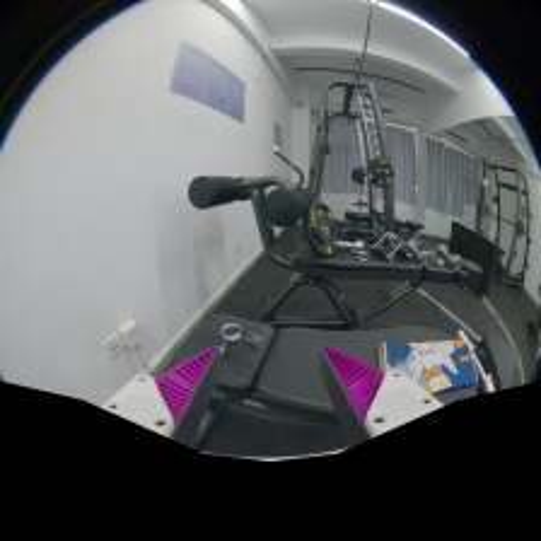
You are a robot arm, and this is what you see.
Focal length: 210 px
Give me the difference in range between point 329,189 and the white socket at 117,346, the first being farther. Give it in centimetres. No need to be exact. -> approx. 367 centimeters
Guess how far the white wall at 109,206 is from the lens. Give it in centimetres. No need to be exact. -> approx. 60 centimeters
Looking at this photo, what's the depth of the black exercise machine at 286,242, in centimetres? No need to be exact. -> approx. 303 centimeters
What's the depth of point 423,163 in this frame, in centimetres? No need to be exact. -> approx. 332 centimeters
